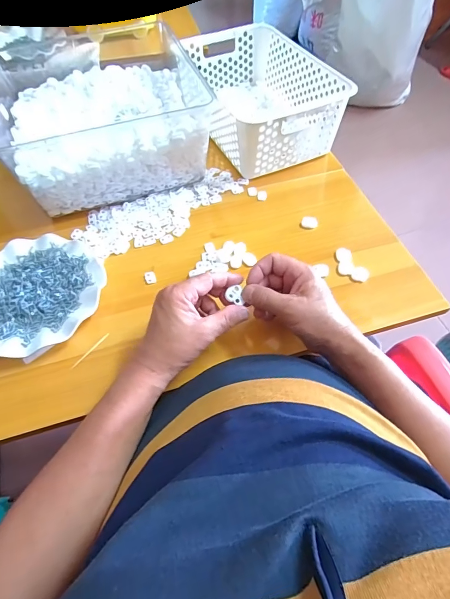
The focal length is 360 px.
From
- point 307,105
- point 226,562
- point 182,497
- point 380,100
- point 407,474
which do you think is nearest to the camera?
point 226,562

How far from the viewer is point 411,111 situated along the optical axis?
5.313ft

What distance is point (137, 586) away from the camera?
0.555 feet

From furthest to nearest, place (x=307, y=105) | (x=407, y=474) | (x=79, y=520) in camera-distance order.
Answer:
(x=307, y=105) > (x=79, y=520) > (x=407, y=474)

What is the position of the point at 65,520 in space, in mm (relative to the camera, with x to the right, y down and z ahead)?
(-130, 180, 295)

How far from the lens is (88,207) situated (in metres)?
0.561

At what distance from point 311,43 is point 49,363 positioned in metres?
2.119

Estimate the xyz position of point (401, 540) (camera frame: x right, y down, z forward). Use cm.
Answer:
(8.6, 11.8, 17.6)

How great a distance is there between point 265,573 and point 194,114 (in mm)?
616

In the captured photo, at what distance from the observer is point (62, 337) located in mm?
426

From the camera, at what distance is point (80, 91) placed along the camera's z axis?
615mm

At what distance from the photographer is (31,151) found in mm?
515

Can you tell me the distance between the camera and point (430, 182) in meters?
1.535

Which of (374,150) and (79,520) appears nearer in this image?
(79,520)

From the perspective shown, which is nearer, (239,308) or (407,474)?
(407,474)

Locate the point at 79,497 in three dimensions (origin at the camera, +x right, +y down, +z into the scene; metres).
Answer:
(-0.123, 0.168, 0.306)

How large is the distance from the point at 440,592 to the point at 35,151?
611 millimetres

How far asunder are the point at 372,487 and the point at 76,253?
0.448m

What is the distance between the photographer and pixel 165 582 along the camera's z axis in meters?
0.167

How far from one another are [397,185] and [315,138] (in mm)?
1288

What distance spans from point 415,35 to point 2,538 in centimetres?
177.0

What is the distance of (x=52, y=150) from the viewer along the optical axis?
0.516 m

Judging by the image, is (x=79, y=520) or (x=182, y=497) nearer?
(x=182, y=497)
